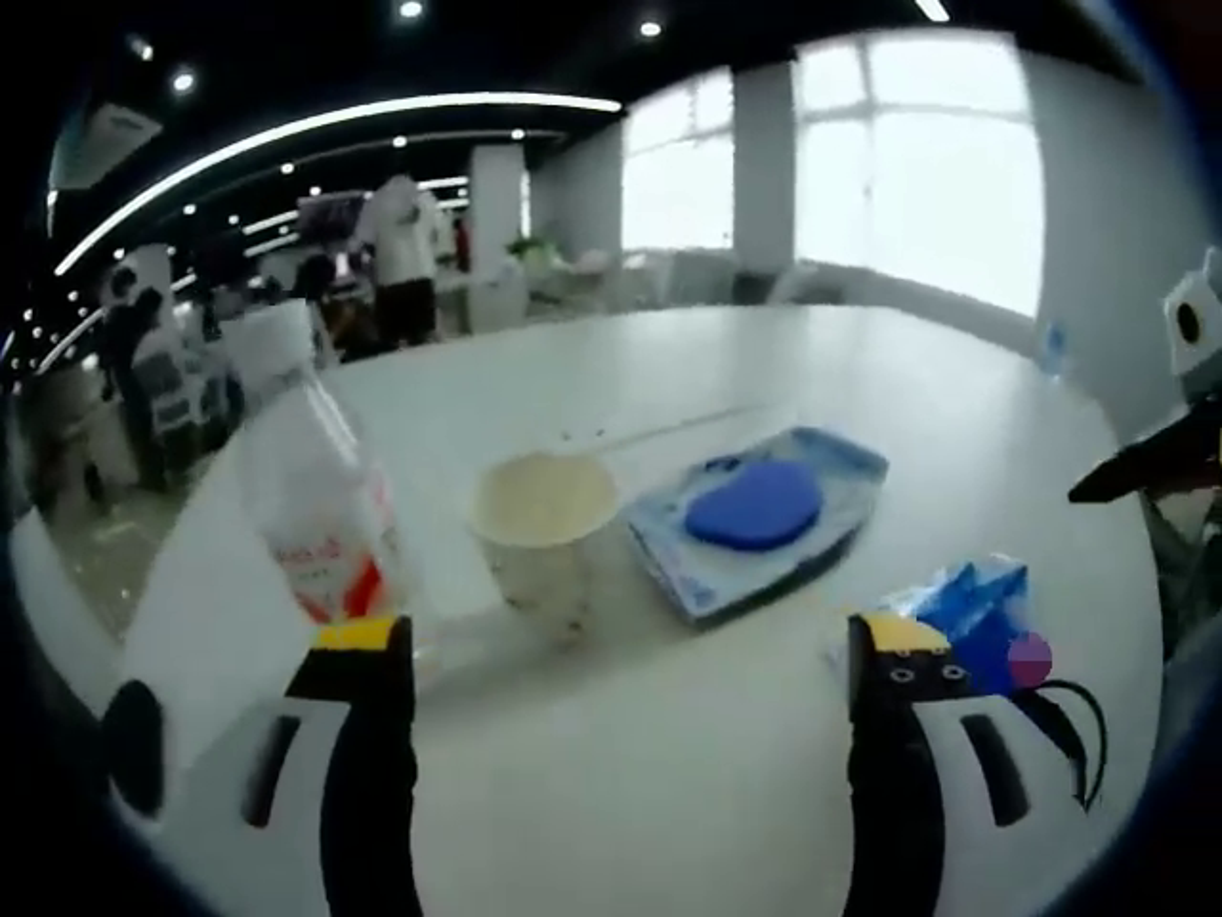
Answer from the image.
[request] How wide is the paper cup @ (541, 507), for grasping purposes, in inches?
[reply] 1.9 inches
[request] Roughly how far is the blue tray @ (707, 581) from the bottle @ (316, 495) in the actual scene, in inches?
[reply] 7.5 inches
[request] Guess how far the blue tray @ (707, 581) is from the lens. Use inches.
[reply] 8.4 inches
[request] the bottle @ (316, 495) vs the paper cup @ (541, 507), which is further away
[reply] the paper cup
